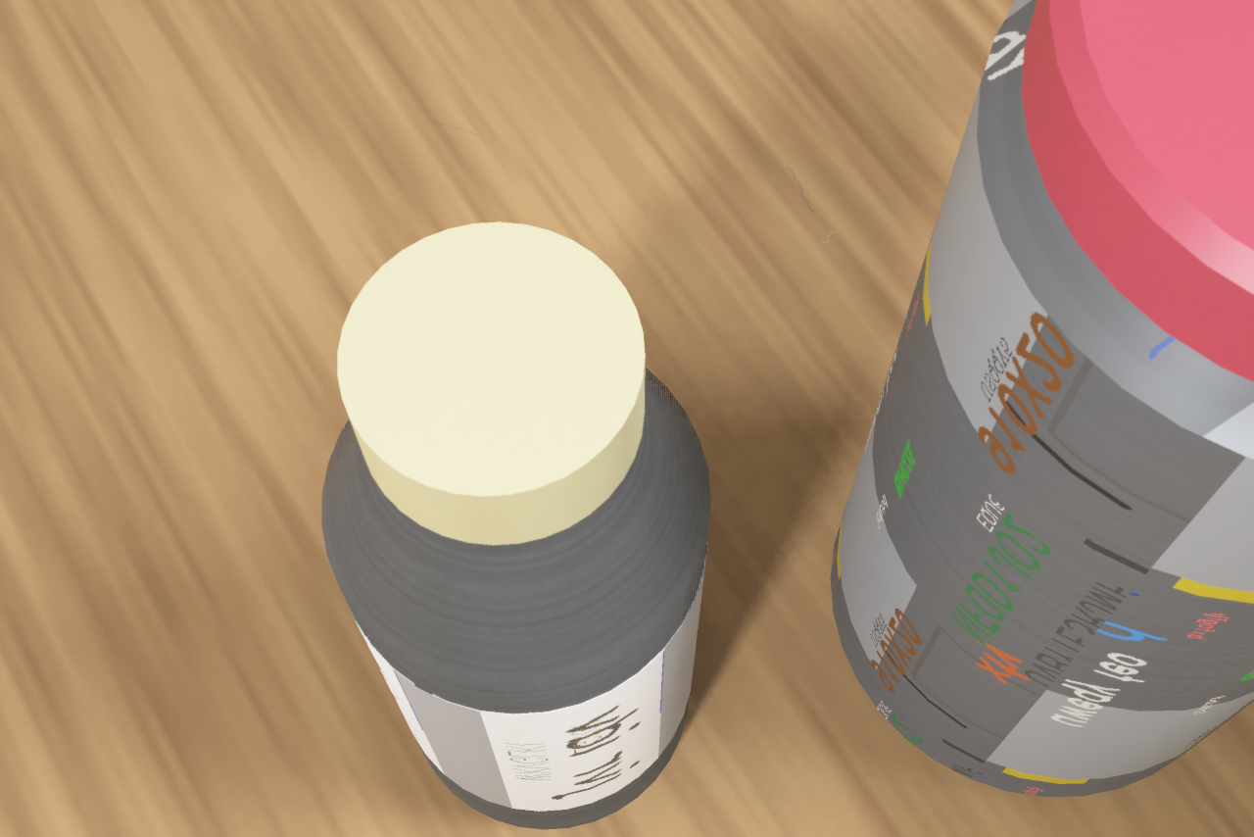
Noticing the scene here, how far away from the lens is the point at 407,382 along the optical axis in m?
0.156

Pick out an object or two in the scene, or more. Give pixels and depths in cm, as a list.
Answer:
- bottle [518, 521]: 15.7 cm

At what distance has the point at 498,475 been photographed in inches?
5.97

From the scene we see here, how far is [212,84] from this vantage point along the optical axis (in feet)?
1.044

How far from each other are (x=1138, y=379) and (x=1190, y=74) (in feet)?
0.087

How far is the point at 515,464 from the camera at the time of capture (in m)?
0.152

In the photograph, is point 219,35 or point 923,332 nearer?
point 923,332

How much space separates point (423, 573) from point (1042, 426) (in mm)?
66

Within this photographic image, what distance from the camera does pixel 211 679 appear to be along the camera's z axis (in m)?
0.267

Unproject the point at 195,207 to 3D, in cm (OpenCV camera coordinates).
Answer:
(-8.2, -4.0, 30.6)

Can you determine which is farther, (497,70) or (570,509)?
(497,70)

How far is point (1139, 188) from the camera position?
0.422 feet

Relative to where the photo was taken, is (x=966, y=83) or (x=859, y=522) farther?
(x=966, y=83)

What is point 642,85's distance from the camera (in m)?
0.318

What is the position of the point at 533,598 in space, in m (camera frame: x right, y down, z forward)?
(-0.010, 0.019, 0.171)

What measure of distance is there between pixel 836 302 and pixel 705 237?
2.7 cm

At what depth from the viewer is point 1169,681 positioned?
193 millimetres

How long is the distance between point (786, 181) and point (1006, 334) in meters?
0.158
